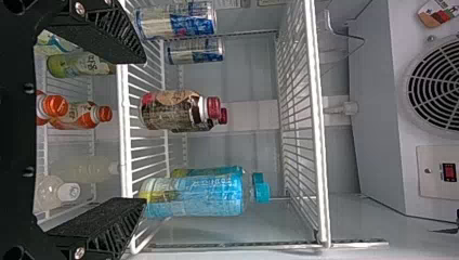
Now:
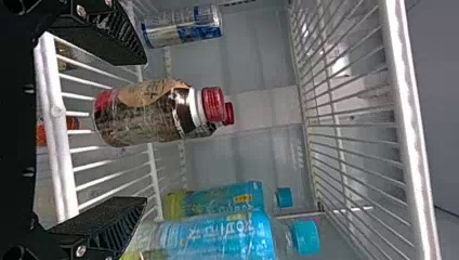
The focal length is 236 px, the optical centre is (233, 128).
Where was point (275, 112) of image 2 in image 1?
[259, 118]
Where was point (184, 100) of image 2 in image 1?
[196, 103]
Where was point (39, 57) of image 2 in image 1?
[119, 74]
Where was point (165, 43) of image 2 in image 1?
[182, 62]
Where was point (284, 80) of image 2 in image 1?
[268, 95]
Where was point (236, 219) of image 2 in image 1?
[221, 177]
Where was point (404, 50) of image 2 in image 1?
[317, 87]
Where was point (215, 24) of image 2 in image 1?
[219, 52]
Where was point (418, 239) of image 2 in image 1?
[317, 189]
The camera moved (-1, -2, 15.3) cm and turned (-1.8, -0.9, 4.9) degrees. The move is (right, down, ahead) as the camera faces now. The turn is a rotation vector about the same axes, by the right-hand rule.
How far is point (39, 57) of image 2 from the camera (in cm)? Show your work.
Same point in image 1: (119, 74)
Lens distortion: small
Without the rotation = (119, 74) rotated by (1.8, 0.9, -4.9) degrees = (118, 76)
Parallax in x = 118 - 39 = 79 px
Pixels from centre = 118 - 233 = -115 px
Depth = (focal length · move right - pixels from centre · move ahead) / parallax = (236 · (-1) - (-115) · 15.3) / 79 = (-236 - (-1759.5)) / 79 = 1523.5 / 79 = 19.3 cm
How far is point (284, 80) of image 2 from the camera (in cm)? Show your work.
Same point in image 1: (268, 95)
Lens distortion: small
Without the rotation = (268, 95) rotated by (1.8, 0.9, -4.9) degrees = (269, 84)
Parallax in x = 269 - 284 = -15 px
Pixels from centre = 269 - 233 = 36 px
Depth = (focal length · move right - pixels from centre · move ahead) / parallax = (236 · (-1) - 36 · 15.3) / (-15) = (-236 - 550.8) / (-15) = -786.8 / (-15) = 52.5 cm
